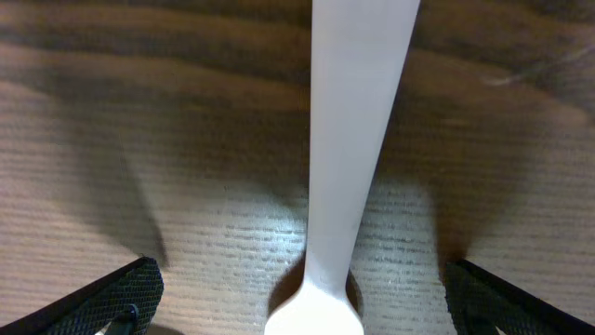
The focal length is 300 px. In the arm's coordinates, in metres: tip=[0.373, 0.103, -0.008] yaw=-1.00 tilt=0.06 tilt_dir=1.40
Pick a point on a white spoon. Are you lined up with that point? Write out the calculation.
White spoon: pixel (363, 28)
Going straight down, the gripper lands at: (297, 265)
Gap right in the picture: about 0.014 m
Gap up in the picture: about 0.070 m
Picture right, in the arm's axes = (cos(yaw), sin(yaw)) = (cos(-1.00), sin(-1.00)) = (0.540, -0.841)
Picture up, in the arm's axes = (-sin(yaw), cos(yaw)) = (0.841, 0.540)
Move = gap right * picture right + gap up * picture up = 0.014 * (0.540, -0.841) + 0.070 * (0.841, 0.540) = (0.066, 0.026) m
Target = tip + move = (0.373, 0.103) + (0.066, 0.026) = (0.439, 0.129) m
Length of the move = sqrt(0.066^2 + 0.026^2) = 0.071 m
Lined up (within 0.02 m)? 0.071 >= 0.02, so no
